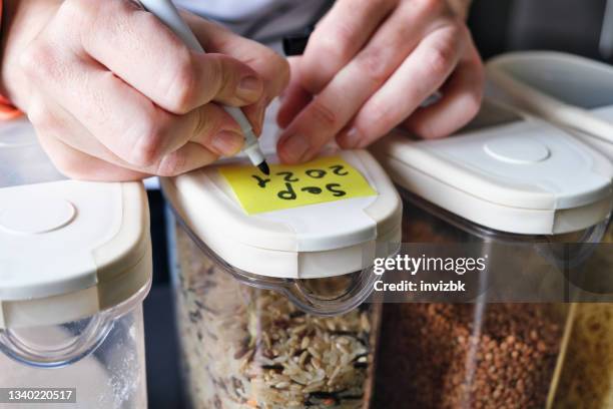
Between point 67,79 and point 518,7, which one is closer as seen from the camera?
point 67,79

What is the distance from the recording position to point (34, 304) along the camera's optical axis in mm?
434

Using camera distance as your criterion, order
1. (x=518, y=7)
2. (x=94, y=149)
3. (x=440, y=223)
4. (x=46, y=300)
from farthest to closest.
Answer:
(x=518, y=7), (x=440, y=223), (x=94, y=149), (x=46, y=300)

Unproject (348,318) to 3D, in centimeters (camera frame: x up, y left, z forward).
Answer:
(-9, -3, 59)

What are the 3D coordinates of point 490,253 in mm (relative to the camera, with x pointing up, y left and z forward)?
(-39, -149, 600)

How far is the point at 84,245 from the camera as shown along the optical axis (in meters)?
0.46

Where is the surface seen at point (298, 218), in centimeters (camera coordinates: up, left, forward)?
(-1, 1, 51)

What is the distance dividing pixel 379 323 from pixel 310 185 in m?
0.15

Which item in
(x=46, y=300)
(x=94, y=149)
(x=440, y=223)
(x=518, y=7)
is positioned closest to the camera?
(x=46, y=300)

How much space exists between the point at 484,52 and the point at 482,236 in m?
1.03

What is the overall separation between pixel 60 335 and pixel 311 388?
190mm

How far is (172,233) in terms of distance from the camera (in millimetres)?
700

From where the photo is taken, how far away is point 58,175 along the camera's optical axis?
1.83ft

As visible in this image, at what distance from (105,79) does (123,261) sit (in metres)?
0.12

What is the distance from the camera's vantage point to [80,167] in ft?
1.77

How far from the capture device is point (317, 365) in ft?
1.85

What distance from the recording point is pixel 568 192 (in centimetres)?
55

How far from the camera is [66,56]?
19.5 inches

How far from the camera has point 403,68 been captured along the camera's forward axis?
24.6 inches

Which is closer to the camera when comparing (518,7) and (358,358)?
(358,358)

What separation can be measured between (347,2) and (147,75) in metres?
0.23

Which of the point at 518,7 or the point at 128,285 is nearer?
the point at 128,285

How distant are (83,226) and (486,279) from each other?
0.33 m
